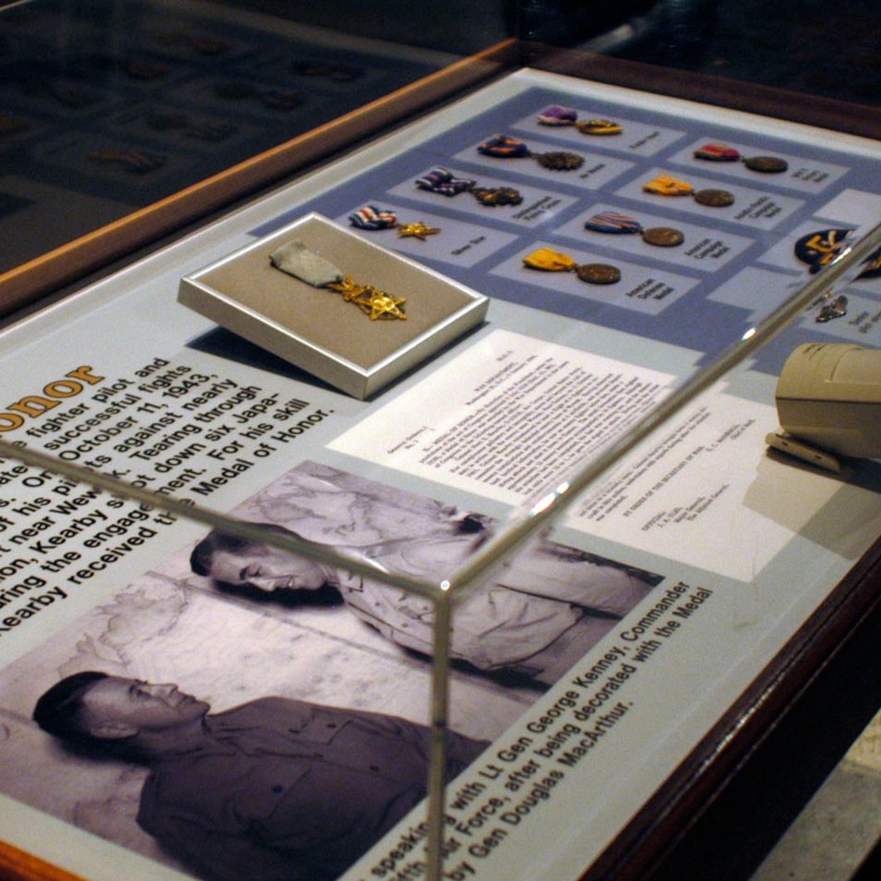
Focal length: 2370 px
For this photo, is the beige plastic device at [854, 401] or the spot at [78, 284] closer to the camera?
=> beige plastic device at [854, 401]
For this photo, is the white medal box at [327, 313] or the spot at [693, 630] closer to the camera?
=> spot at [693, 630]
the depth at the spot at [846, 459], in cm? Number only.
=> 136.6
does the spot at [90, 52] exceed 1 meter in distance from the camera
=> Yes
